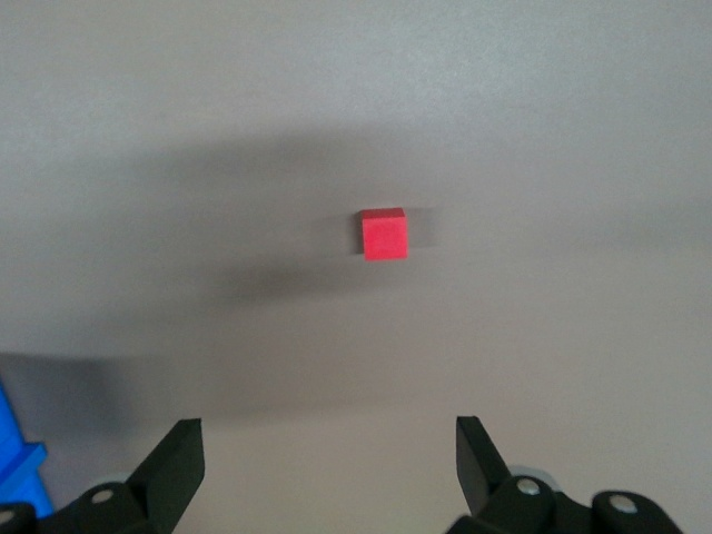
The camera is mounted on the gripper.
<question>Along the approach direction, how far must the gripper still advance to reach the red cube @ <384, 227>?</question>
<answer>19.3 cm.</answer>
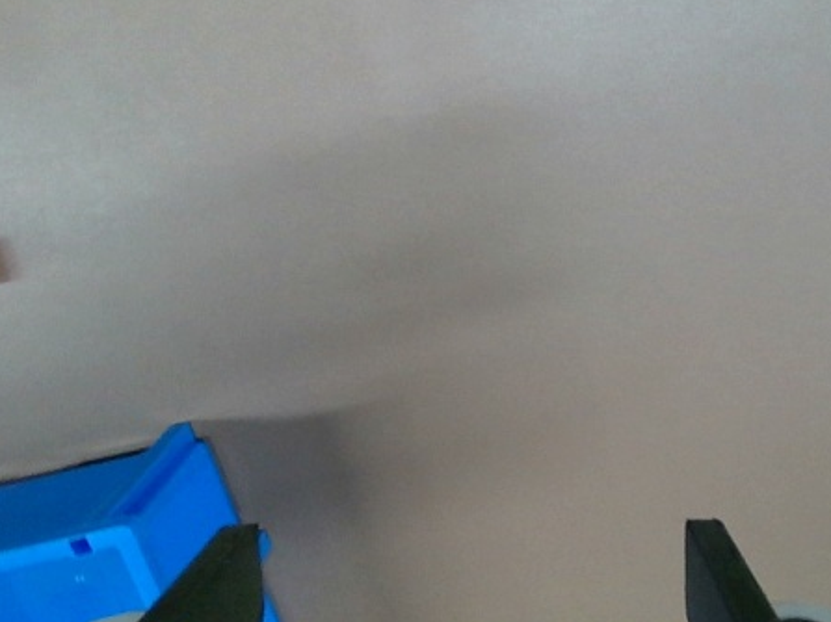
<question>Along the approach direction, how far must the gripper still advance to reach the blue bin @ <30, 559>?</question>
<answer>28.1 cm.</answer>
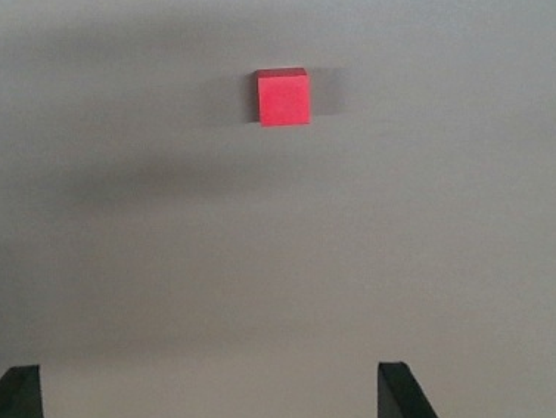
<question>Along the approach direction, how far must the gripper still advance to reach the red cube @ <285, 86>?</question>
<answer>24.9 cm.</answer>
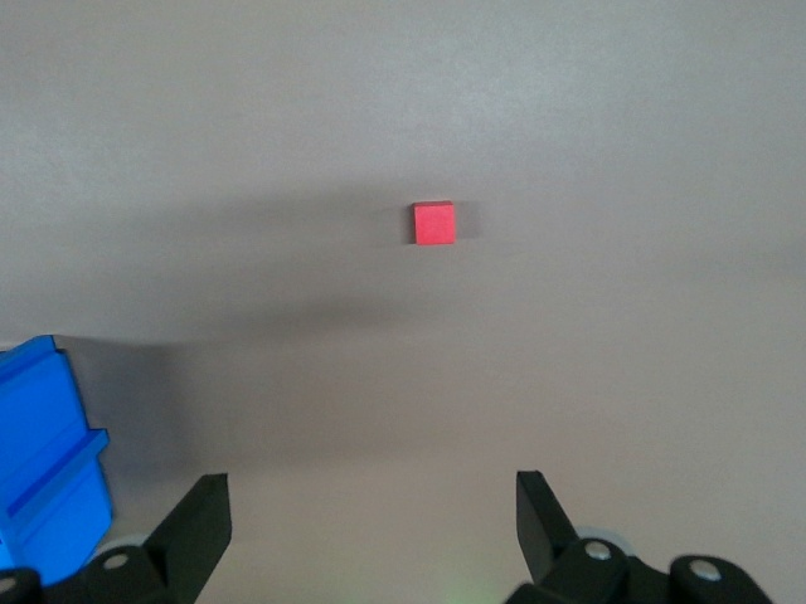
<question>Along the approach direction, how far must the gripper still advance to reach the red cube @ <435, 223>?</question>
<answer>29.2 cm.</answer>
